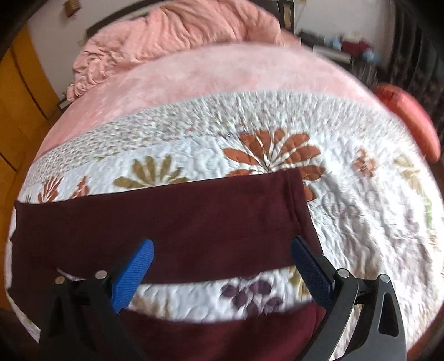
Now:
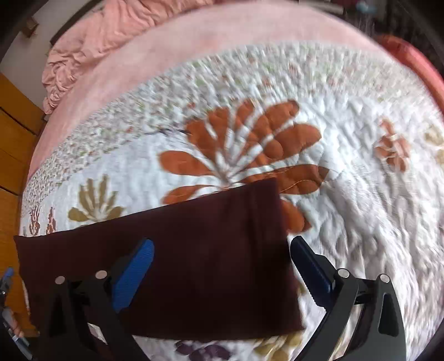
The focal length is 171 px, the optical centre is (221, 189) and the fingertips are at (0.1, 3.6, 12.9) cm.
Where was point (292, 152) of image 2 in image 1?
[306, 158]
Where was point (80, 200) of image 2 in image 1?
[133, 172]
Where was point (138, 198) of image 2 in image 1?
[206, 173]
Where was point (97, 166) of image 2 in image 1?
[157, 149]
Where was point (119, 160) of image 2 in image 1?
[183, 147]
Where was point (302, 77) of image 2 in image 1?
[312, 119]
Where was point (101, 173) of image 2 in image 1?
[164, 153]
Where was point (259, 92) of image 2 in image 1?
[286, 125]
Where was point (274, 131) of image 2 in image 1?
[296, 147]
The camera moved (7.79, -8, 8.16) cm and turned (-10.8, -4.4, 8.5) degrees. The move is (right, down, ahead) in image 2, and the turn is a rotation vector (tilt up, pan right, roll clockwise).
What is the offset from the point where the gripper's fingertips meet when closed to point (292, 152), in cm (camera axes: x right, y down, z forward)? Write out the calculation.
Match in image 1: (306, 158)
Lens distortion: too large to triangulate
Estimated depth ~ 13.7 cm
Right of the camera ~ 6.2 cm
Down from the camera ~ -3.2 cm
From the fingertips = (right, down, depth) - fingertips = (6.2, -3.2, 13.7) - (0.1, 3.6, 12.9) = (6.1, -6.8, 0.8) cm
Would closing now pinch that exact spot? no
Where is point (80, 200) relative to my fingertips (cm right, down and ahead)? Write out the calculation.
Match in image 1: (133, 172)
Lens distortion: too large to triangulate
Estimated depth ~ 19.9 cm
Right of the camera ~ -22.3 cm
Down from the camera ~ 1.8 cm
From the fingertips = (right, down, depth) - fingertips = (-22.3, 1.8, 19.9) - (0.1, 3.6, 12.9) = (-22.4, -1.8, 7.0) cm
Would closing now pinch that exact spot? no
